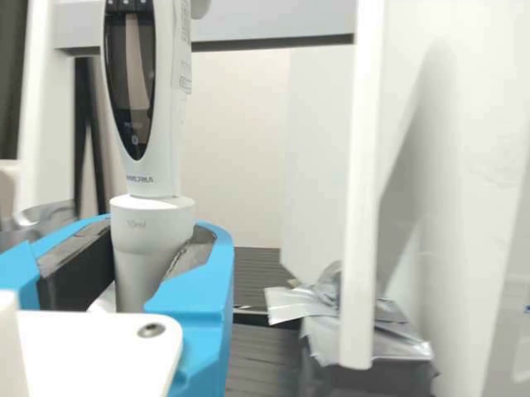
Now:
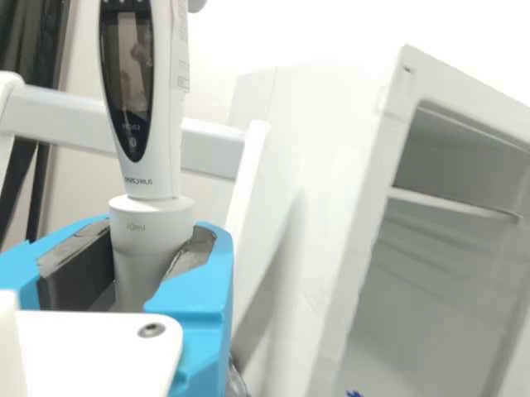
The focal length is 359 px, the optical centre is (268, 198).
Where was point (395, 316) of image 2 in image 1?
out of view
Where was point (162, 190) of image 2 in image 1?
moved
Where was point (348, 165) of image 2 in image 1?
out of view
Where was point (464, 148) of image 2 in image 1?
out of view
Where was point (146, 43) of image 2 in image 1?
moved
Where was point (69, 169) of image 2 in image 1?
hidden
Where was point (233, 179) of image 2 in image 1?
[349, 34]
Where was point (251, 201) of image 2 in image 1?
[382, 53]
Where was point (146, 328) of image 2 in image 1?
on the gripper
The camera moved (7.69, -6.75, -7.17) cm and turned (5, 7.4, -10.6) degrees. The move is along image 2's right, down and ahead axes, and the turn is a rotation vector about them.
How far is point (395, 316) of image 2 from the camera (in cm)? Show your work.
Same point in image 1: out of view, so can't triangulate
Estimated depth ≈ 60.7 cm
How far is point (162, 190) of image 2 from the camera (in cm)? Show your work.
Same point in image 1: it moved, so can't triangulate
Estimated depth ≈ 11.1 cm
